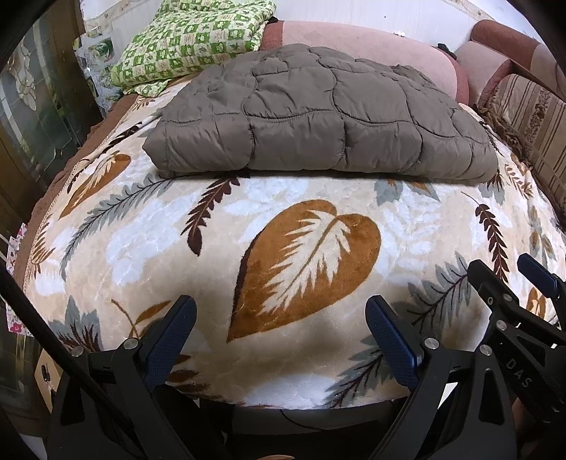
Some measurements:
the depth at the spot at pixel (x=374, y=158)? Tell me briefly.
That's 8.7 inches.

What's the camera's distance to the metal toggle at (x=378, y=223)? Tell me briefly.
I can't tell, because I don't see any metal toggle.

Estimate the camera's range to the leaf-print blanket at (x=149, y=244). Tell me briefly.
Around 8.0 inches.

